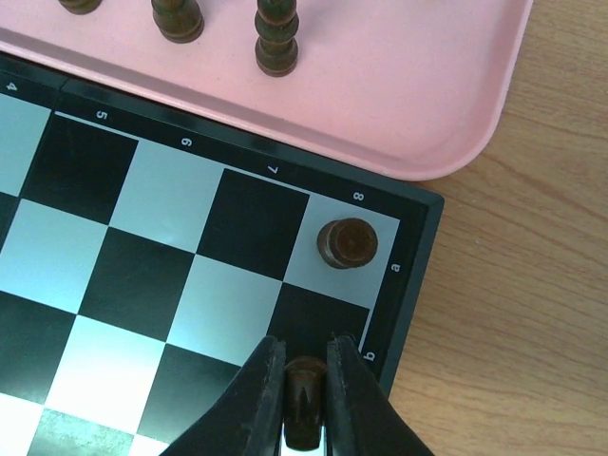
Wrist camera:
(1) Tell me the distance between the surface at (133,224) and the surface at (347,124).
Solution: Around 0.088 meters, point to point.
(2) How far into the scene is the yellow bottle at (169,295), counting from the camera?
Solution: The camera can't see the yellow bottle from here.
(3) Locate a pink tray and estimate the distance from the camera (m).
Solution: (427,104), 0.149 meters
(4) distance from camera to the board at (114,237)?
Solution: That's 0.128 meters.
